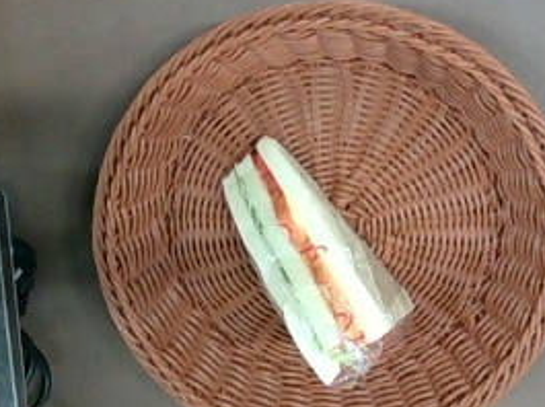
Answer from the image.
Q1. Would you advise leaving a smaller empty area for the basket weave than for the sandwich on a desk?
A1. no

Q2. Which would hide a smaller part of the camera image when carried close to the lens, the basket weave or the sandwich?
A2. the sandwich

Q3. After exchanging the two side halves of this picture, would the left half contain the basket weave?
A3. yes

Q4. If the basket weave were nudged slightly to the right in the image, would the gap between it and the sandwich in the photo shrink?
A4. no

